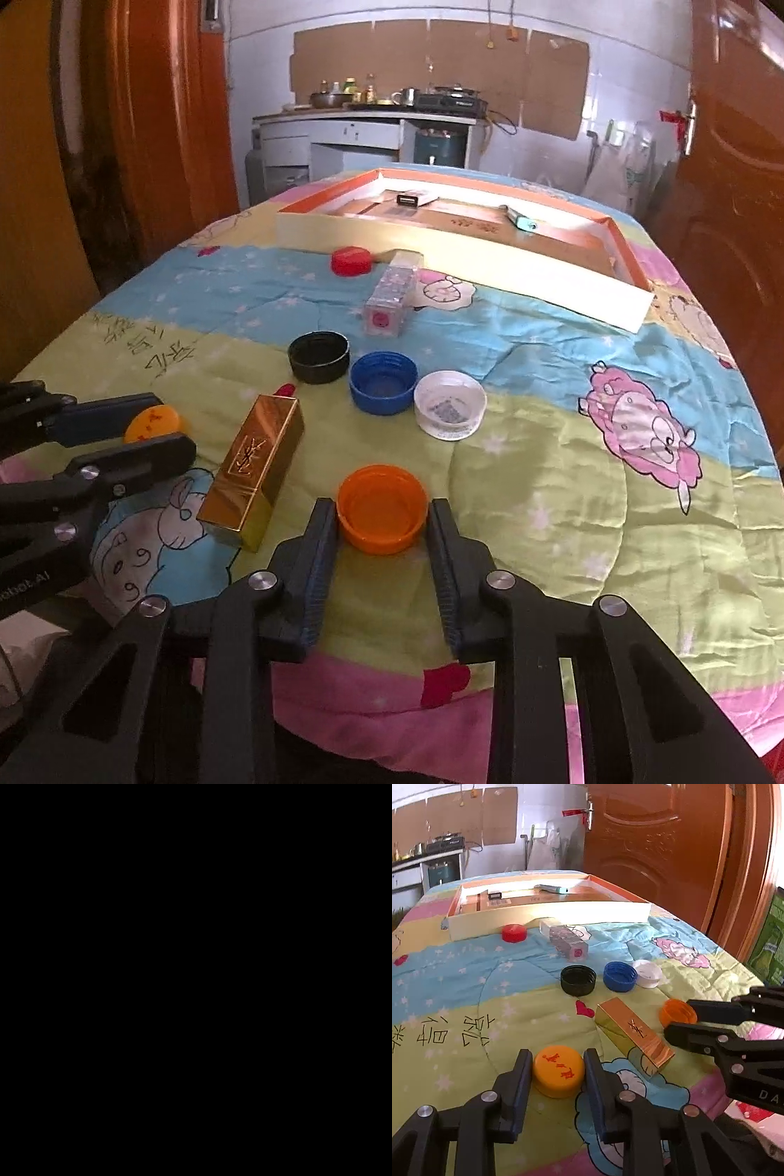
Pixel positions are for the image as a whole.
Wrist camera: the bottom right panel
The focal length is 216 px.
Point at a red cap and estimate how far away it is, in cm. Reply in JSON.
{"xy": [514, 933], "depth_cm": 23.4}
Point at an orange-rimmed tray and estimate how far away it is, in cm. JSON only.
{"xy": [546, 917], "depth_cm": 26.1}
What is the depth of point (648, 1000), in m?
0.175
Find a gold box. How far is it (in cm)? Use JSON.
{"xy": [633, 1034], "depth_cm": 12.6}
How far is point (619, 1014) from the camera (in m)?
0.139
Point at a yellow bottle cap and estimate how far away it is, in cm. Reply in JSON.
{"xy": [559, 1071], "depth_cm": 10.9}
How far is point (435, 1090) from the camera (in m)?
0.105
